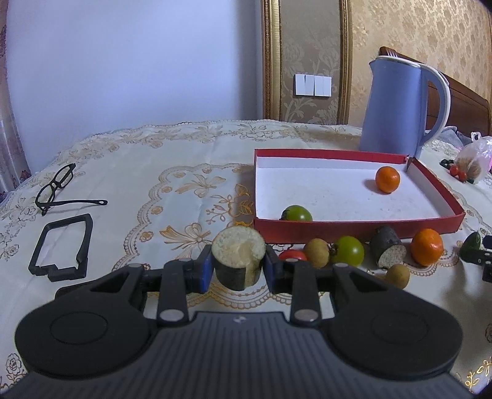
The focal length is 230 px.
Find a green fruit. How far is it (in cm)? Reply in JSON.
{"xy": [294, 212], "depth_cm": 23.8}
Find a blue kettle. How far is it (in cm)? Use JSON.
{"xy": [393, 128], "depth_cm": 37.6}
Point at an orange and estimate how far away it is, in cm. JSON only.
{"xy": [386, 175], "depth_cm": 30.4}
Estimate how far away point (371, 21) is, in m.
0.745
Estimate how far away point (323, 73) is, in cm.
82.4
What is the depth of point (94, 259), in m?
0.220
